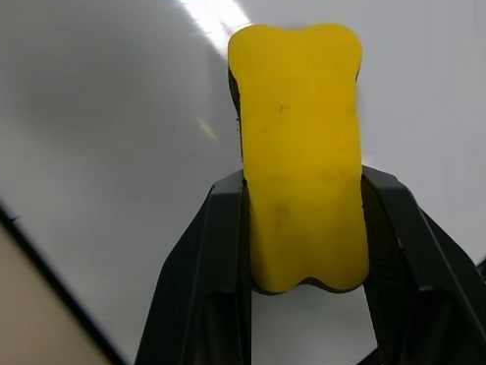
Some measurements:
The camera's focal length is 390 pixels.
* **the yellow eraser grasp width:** 2.7 centimeters.
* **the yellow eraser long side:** 6.0 centimeters.
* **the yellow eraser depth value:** 9.4 centimeters.
